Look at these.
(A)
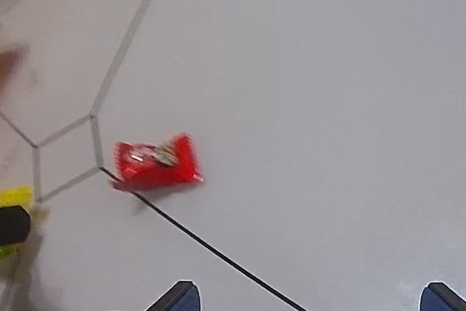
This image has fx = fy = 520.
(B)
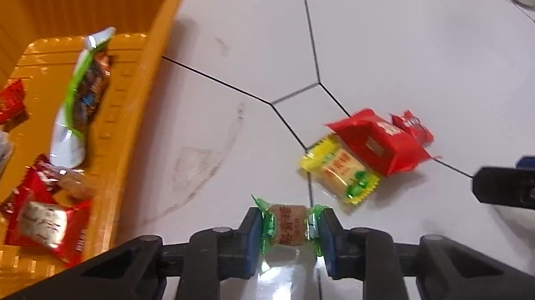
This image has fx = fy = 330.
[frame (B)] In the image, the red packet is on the right.
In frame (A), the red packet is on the left.
